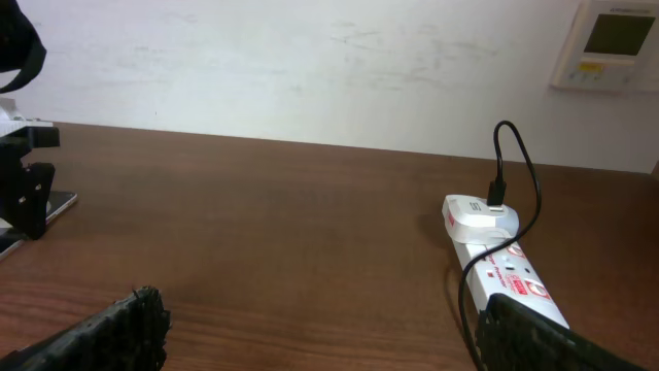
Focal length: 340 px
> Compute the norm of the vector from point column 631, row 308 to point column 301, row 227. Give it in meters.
About 0.346 meters apart.
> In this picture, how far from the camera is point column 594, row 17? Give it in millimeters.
I'd say 477 millimeters.
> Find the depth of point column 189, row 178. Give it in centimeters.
Approximately 48.5 centimeters.
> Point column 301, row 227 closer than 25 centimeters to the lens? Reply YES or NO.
NO
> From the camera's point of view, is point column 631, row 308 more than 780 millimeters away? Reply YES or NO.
NO
